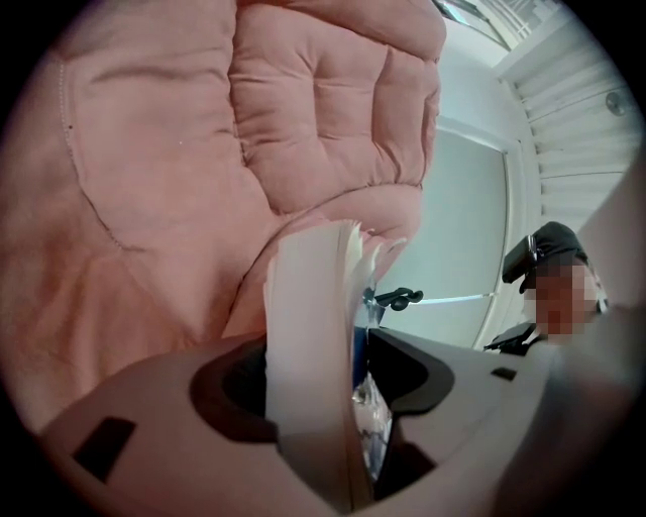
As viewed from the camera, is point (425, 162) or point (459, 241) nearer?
point (425, 162)

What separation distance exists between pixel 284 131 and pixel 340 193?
0.140 metres

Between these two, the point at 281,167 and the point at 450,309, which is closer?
the point at 281,167

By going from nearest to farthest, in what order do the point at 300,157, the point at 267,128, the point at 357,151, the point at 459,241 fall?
1. the point at 267,128
2. the point at 300,157
3. the point at 357,151
4. the point at 459,241

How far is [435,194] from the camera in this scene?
1.088 m

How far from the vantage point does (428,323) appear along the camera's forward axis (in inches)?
52.55

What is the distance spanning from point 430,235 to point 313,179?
4.436 feet

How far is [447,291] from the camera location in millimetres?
1268

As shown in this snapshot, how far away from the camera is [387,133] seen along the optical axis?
26.0cm

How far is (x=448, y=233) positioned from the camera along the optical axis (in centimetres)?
115.4

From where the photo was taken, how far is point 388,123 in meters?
0.244

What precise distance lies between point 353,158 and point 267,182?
0.168 meters

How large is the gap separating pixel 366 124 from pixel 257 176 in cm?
23.3

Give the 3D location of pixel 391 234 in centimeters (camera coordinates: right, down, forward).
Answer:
(14.7, -5.1, 31.5)

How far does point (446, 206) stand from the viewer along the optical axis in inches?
43.27

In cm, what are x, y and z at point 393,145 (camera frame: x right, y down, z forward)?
(15.4, -25.0, 27.7)

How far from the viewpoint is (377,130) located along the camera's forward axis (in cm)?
25.7
